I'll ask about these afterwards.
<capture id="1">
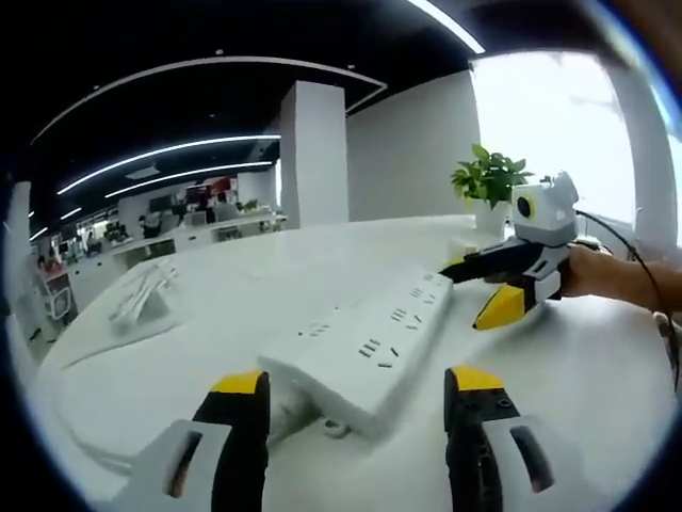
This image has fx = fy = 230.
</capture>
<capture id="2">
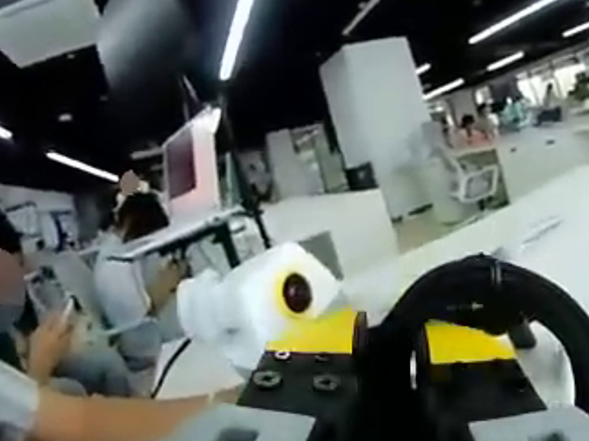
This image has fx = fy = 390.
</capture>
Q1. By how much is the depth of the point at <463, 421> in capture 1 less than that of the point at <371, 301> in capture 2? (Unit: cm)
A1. 51.8

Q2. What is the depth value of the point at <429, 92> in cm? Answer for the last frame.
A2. 468.1

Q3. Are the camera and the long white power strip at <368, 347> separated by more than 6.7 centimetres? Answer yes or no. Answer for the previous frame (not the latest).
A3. yes

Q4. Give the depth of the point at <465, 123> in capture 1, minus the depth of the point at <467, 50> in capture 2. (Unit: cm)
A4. -250.4

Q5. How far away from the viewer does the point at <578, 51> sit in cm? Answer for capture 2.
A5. 358.3

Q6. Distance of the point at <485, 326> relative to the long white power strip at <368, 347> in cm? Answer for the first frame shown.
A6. 9.4

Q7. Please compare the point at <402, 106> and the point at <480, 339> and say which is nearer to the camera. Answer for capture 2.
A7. point at <480, 339>

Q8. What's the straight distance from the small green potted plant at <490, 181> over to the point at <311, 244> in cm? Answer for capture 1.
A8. 69.6

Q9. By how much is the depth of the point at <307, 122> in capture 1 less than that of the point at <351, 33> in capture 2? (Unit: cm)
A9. 213.9

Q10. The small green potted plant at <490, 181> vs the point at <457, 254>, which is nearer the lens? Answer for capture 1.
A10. point at <457, 254>

